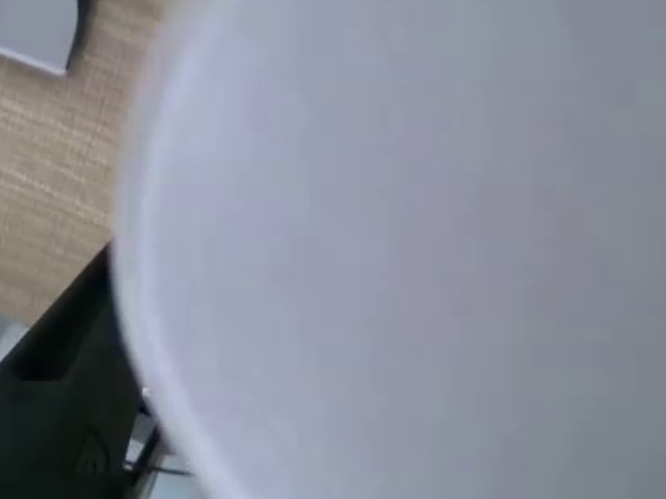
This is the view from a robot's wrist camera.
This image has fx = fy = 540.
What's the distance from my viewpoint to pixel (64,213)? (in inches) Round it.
8
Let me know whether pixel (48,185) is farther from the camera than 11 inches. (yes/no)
No
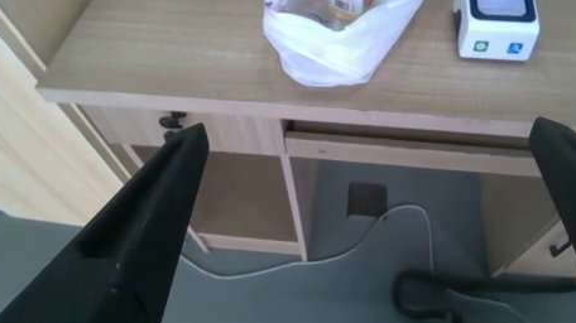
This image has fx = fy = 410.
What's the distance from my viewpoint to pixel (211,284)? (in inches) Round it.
44
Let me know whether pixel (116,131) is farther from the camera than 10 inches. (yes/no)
Yes
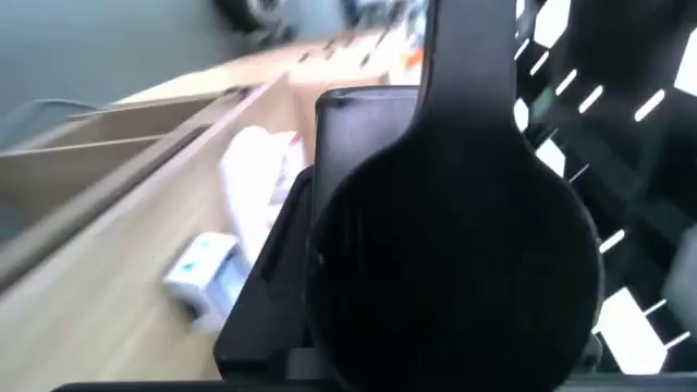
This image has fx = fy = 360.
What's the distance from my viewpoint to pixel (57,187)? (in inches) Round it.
33
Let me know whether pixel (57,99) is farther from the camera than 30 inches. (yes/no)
Yes
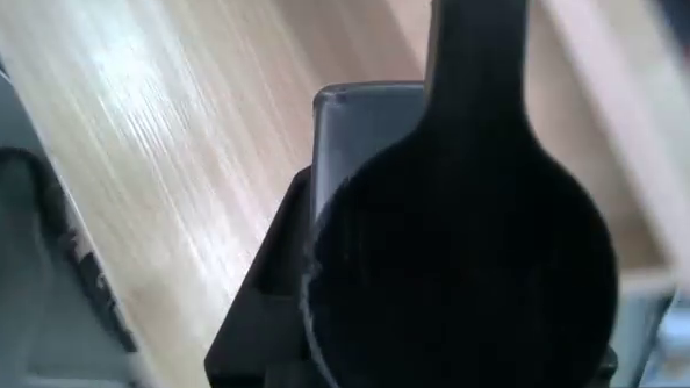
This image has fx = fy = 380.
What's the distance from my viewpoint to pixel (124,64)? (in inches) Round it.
13
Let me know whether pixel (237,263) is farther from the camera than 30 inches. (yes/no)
No
